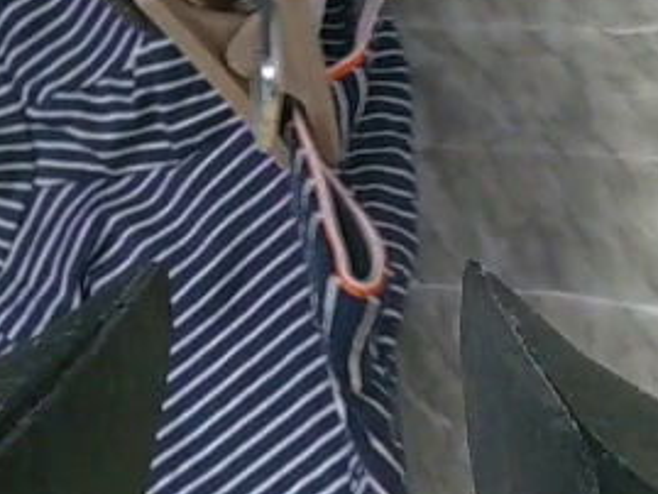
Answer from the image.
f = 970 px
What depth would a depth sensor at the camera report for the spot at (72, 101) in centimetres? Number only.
32.2
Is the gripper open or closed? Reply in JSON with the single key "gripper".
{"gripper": "open"}
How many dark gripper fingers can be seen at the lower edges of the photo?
There are two dark gripper fingers.
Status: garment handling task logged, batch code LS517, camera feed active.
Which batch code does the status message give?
The batch code is LS517.
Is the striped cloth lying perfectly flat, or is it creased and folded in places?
The striped cloth is creased and folded in places.
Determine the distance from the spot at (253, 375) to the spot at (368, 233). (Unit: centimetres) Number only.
14.8
